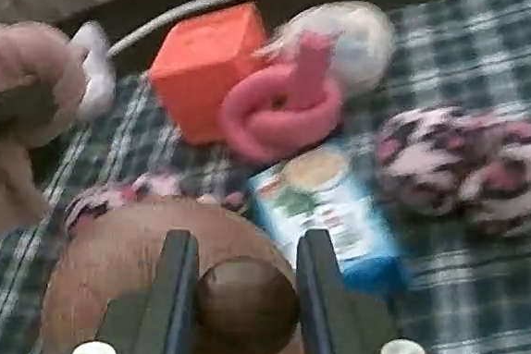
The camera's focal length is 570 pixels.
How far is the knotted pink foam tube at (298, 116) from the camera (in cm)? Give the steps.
Actual span ≈ 4.6 cm
Edge pixels: (262, 68), (318, 143)
Span in pixels = √((318 - 262)² + (143 - 68)²) = 94 px
Distance = focal length × actual span / span in pixels = 570 × 4.6 / 94 = 27.9 cm
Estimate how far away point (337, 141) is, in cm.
27.8
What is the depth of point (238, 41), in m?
0.289
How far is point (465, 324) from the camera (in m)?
0.179
